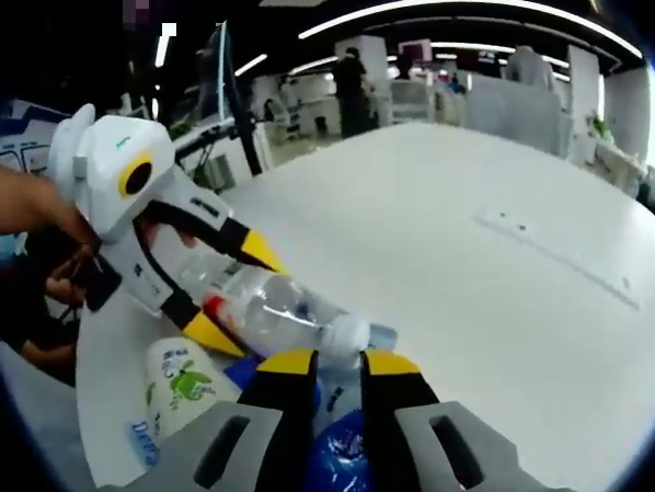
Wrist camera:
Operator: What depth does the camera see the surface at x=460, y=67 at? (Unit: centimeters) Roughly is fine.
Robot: approximately 198 centimeters
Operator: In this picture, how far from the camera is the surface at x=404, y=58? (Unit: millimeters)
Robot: approximately 2047 millimeters
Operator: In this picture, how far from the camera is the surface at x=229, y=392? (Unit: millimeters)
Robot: approximately 93 millimeters
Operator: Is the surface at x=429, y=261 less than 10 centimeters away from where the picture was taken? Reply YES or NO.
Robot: NO
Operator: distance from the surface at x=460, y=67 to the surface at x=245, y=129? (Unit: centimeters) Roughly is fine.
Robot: approximately 317 centimeters
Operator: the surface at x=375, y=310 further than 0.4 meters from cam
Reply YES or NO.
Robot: NO
